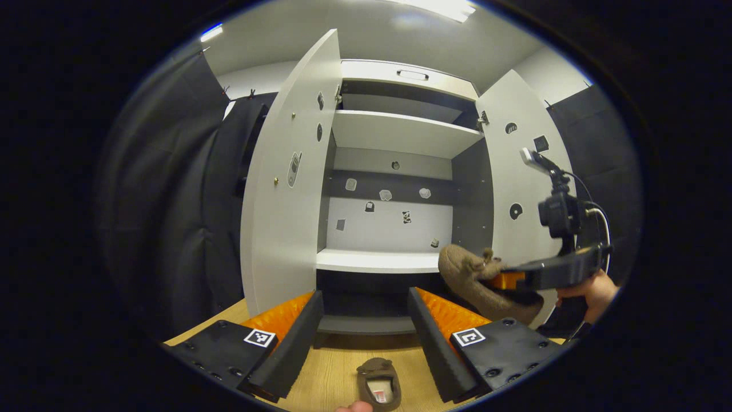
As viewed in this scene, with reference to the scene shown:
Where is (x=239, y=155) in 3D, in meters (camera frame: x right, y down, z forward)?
(-0.725, -0.341, 0.846)

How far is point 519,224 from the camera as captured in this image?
1.031 feet

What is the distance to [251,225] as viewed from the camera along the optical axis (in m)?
0.14

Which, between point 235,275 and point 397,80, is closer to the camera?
point 397,80

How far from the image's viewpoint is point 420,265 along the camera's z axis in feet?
1.40

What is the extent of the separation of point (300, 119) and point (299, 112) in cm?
1.5

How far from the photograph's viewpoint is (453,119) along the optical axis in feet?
2.24

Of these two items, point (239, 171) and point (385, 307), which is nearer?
point (385, 307)

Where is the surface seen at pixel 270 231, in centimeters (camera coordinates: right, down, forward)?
(-10.3, 3.0, 18.3)

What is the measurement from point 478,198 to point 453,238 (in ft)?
0.80

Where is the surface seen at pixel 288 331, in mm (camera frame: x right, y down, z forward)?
(-45, 83, 79)

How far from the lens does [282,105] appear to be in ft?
0.52

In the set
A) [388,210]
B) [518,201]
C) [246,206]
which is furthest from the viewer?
[388,210]

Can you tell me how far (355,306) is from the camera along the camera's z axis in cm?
50.0

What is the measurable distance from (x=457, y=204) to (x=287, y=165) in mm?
667

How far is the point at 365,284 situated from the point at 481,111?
0.83 meters

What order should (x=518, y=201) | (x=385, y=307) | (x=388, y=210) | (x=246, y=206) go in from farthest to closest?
(x=388, y=210)
(x=385, y=307)
(x=518, y=201)
(x=246, y=206)

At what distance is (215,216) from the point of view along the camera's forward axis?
75.0 centimetres

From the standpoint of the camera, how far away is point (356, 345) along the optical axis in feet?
1.32

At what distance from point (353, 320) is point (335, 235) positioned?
15.37 inches

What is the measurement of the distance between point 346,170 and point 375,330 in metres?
0.65

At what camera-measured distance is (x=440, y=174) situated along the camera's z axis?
2.436ft
